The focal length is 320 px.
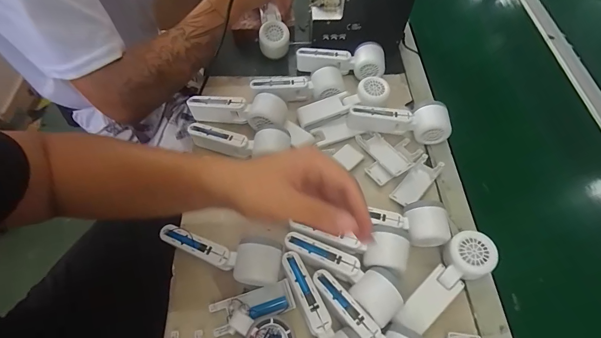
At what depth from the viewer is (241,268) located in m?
0.398

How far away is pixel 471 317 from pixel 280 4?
0.651 m

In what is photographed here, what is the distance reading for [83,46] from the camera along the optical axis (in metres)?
0.438

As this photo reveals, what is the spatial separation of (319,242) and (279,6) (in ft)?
1.665

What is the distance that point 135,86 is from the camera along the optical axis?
468 mm

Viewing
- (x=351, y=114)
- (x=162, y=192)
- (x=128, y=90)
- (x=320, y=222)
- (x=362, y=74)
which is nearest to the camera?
(x=320, y=222)

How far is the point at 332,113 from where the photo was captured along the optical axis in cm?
55.6

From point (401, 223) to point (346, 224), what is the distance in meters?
0.216

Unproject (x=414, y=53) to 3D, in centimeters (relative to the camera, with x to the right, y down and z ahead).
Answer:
(23.9, -24.2, 66.3)

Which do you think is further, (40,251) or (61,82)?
(40,251)

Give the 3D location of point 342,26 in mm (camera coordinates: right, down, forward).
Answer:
(82, -276, 614)

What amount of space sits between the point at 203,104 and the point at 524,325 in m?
0.729

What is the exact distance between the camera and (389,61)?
2.219 ft

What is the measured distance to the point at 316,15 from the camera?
60.7cm

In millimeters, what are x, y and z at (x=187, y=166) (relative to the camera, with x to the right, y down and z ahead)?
(-107, -3, 300)

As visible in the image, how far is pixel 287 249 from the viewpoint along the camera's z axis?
42.0 cm

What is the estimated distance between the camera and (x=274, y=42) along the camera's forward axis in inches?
23.92

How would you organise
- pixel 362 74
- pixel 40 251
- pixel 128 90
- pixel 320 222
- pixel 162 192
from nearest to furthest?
pixel 320 222
pixel 162 192
pixel 128 90
pixel 362 74
pixel 40 251

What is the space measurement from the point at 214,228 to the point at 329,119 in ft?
0.880

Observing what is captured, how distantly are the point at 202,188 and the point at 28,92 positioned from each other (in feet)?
5.236

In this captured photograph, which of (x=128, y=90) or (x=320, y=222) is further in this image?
(x=128, y=90)

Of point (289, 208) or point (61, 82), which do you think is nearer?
point (289, 208)

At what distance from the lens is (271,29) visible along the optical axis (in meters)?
0.605
